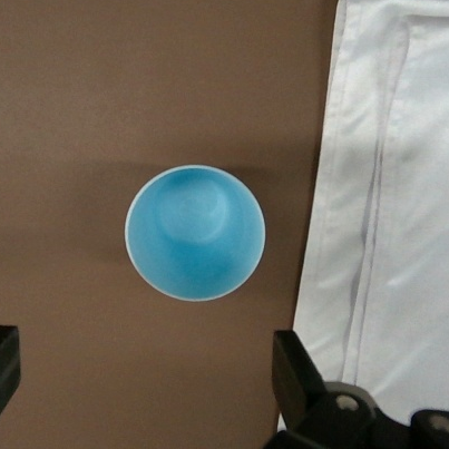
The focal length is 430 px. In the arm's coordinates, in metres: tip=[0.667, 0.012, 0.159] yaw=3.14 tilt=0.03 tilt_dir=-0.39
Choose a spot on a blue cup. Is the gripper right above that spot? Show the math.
Blue cup: pixel (194, 220)
Going straight down, the gripper lands at: (160, 286)
Gap right in the picture ≈ 0.021 m
Gap up in the picture ≈ 0.025 m
Picture right, in the arm's axes = (cos(yaw), sin(yaw)) = (cos(3.14), sin(3.14)) = (-1.000, 0.002)
Picture up, in the arm's axes = (-sin(yaw), cos(yaw)) = (-0.002, -1.000)
Move = gap right × picture right + gap up × picture up = 0.021 × (-1.000, 0.002) + 0.025 × (-0.002, -1.000) = (-0.021, -0.025) m
New position = tip + move = (0.667, 0.012) + (-0.021, -0.025) = (0.646, -0.013) m
Length of the move = √((-0.021)² + (-0.025)²) = 0.033 m
Lined up (within 0.02 m)? 0.033 ≥ 0.02, so no
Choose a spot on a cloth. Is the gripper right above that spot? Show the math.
Cloth: pixel (411, 306)
Going straight down, the gripper lands at: (160, 286)
Gap right in the picture ≈ 0.182 m
Gap up in the picture ≈ -0.043 m
Picture right, in the arm's axes = (cos(yaw), sin(yaw)) = (cos(3.14), sin(3.14)) = (-1.000, 0.002)
Picture up, in the arm's axes = (-sin(yaw), cos(yaw)) = (-0.002, -1.000)
Move = gap right × picture right + gap up × picture up = 0.182 × (-1.000, 0.002) + (-0.043) × (-0.002, -1.000) = (-0.182, 0.043) m
New position = tip + move = (0.667, 0.012) + (-0.182, 0.043) = (0.485, 0.055) m
Length of the move = √((-0.182)² + 0.043²) = 0.187 m
Lined up (within 0.02 m)? 0.187 ≥ 0.02, so no
